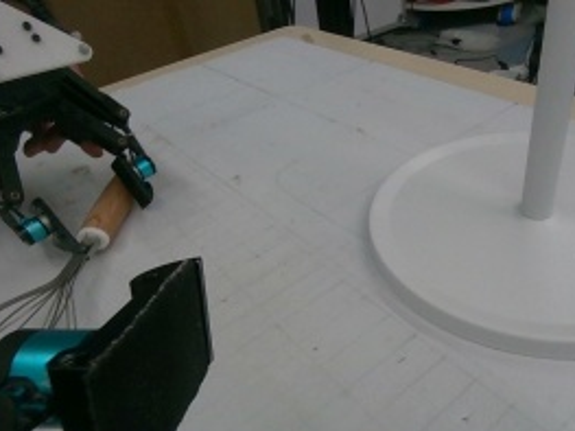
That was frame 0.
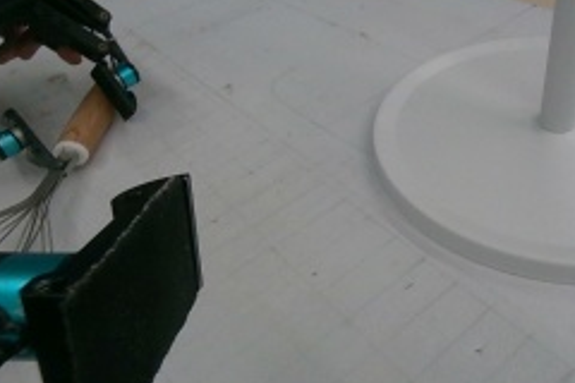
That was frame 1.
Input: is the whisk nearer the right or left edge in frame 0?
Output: Left
